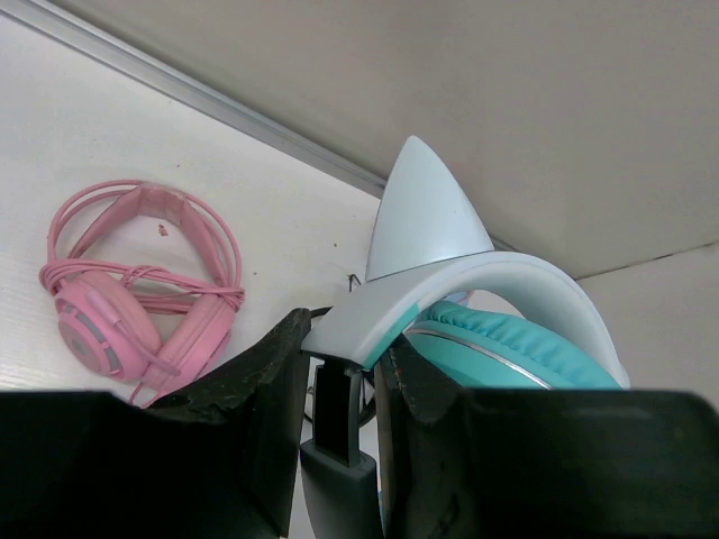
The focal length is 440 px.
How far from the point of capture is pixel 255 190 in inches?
22.47

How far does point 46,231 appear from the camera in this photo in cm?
42.5

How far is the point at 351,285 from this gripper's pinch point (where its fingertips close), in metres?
0.464

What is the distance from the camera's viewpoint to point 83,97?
0.478 m

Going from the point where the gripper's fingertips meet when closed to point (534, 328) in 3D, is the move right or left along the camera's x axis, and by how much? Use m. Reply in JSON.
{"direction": "right", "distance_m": 0.061}

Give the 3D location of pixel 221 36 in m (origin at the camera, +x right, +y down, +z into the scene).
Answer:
(-0.160, -0.276, 0.508)

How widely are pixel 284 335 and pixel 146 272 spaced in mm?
328

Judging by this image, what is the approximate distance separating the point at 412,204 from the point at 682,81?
0.513 m

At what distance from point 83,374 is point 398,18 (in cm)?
47.3

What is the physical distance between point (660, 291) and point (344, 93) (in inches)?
26.24

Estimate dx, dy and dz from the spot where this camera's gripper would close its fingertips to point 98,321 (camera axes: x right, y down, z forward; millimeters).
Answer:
(-201, 22, 198)

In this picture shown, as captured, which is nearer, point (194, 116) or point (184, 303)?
point (184, 303)

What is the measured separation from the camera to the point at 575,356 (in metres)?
0.139

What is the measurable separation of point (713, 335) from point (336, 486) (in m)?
0.827

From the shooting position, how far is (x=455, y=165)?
2.198 feet

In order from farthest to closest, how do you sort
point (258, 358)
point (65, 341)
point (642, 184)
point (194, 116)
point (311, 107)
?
point (642, 184) → point (311, 107) → point (194, 116) → point (65, 341) → point (258, 358)

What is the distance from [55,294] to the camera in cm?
36.9

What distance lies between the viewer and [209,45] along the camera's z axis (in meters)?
0.523

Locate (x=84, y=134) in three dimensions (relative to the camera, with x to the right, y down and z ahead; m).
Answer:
(-0.295, -0.150, 0.469)

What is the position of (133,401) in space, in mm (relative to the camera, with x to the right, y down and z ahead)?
(-223, 126, 430)

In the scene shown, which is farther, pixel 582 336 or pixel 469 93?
pixel 469 93

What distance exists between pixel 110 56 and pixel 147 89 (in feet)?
0.169

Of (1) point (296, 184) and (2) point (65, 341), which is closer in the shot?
(2) point (65, 341)

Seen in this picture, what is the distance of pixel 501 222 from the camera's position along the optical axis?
802mm

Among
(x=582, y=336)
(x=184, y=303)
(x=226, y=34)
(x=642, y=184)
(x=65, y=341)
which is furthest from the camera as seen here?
(x=642, y=184)

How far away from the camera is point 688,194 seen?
645mm

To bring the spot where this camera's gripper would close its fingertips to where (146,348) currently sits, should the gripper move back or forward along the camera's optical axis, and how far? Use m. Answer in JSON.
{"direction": "forward", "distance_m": 0.204}
